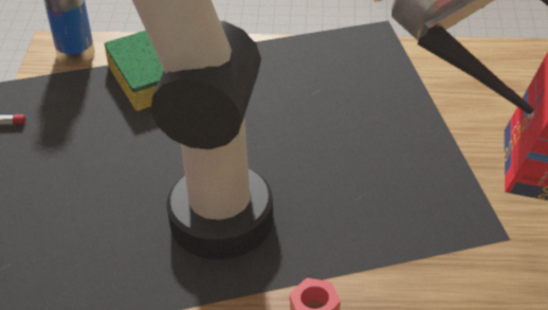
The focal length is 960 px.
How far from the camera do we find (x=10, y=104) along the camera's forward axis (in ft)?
3.449

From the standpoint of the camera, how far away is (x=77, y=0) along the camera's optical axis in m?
1.051

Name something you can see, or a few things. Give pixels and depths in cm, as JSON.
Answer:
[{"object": "nut", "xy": [311, 294], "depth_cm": 83.3}, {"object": "bottle", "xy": [67, 12], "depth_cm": 105.2}, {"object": "sponge", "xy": [134, 67], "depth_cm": 104.0}]

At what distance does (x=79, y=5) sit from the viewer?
105.7 cm

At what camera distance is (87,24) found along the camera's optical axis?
1081 mm

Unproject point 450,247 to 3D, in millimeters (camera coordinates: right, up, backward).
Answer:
(163, -85, -878)

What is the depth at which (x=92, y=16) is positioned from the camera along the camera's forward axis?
2769 millimetres

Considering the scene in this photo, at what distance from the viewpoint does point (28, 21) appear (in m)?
2.759

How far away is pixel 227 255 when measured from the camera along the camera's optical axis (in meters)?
0.870

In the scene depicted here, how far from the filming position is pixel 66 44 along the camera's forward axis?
1.081 m

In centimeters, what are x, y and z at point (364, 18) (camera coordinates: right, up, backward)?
(25.8, 39.0, -272.2)
